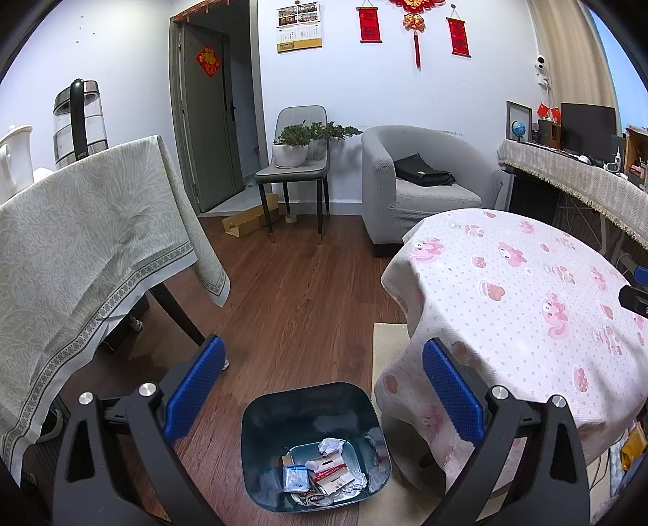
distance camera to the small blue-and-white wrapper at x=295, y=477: 42.0 cm
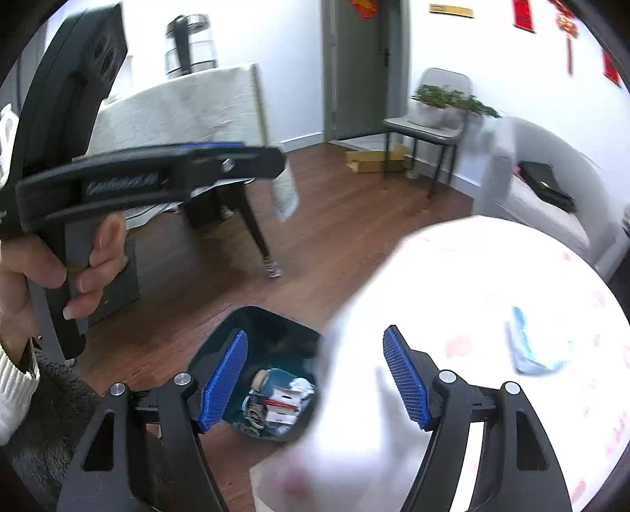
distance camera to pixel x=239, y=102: 42.5 cm
